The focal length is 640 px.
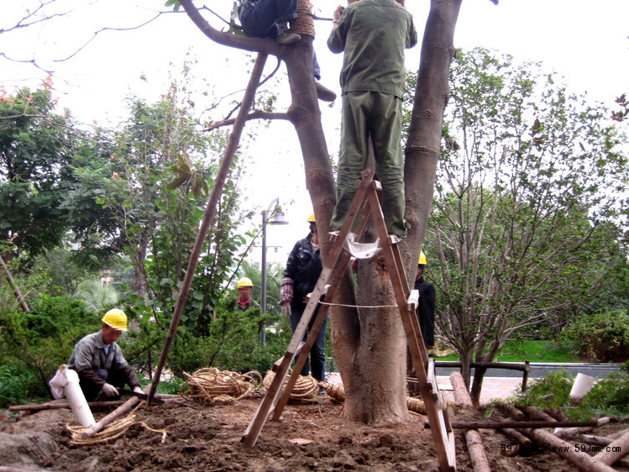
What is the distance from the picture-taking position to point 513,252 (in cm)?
827

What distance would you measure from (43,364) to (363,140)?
153 inches

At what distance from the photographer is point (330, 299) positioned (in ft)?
13.3

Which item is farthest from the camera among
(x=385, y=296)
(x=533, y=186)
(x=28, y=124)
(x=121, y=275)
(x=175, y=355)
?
(x=121, y=275)

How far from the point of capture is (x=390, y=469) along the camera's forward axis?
3.46 meters

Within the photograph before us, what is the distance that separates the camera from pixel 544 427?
401 cm

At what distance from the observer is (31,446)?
12.5 feet

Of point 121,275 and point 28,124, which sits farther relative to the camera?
point 121,275

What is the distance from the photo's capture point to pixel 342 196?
408 centimetres

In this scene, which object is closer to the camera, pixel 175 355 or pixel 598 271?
pixel 175 355

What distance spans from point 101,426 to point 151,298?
3.64 meters

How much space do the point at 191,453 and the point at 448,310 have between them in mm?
5457

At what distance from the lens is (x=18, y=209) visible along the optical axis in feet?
60.5

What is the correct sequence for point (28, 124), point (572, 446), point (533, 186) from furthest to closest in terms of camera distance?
1. point (28, 124)
2. point (533, 186)
3. point (572, 446)

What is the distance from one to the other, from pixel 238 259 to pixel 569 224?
422 centimetres

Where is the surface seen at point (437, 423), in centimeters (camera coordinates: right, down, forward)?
(66, 100, 338)

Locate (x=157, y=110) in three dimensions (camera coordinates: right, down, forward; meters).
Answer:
(-3.86, -3.09, 15.65)

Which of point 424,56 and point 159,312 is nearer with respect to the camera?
point 424,56

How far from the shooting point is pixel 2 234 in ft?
62.7

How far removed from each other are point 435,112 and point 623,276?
4.93 m

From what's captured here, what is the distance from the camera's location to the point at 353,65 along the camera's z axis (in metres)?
4.30

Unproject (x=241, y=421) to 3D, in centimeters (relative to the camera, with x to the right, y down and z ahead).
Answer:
(-54, 136, 468)

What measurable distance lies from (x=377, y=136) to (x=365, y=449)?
1.98m
